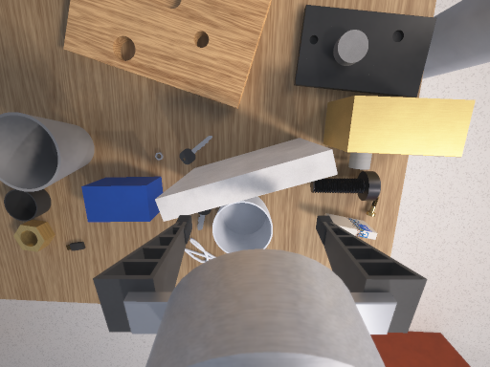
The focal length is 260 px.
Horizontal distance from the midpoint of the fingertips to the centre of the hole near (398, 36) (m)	0.231
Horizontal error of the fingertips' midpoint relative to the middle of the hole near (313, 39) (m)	0.173
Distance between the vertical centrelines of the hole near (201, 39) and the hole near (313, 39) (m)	0.130
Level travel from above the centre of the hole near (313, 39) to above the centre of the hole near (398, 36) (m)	0.096
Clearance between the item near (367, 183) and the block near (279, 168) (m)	0.032
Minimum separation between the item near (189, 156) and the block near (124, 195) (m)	0.038
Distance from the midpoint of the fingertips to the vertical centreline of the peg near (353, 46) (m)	0.183
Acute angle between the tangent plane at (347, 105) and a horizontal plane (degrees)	90
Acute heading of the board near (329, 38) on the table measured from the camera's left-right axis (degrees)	6
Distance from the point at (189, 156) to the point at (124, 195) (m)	0.094
